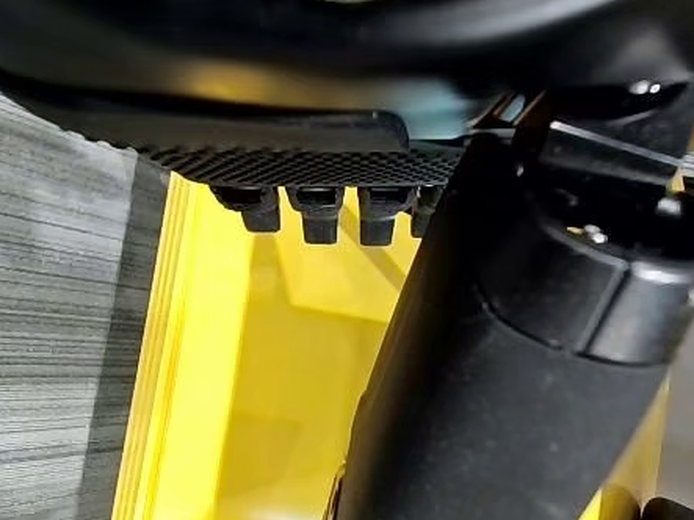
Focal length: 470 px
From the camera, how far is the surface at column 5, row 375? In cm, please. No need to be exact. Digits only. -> 59
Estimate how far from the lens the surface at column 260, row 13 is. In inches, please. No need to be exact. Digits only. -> 2
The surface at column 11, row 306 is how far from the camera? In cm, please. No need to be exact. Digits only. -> 59
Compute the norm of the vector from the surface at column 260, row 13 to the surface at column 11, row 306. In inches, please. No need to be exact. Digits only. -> 27
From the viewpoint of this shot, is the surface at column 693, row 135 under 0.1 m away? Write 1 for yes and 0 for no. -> 1
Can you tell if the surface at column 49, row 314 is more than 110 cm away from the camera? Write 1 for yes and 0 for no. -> 0
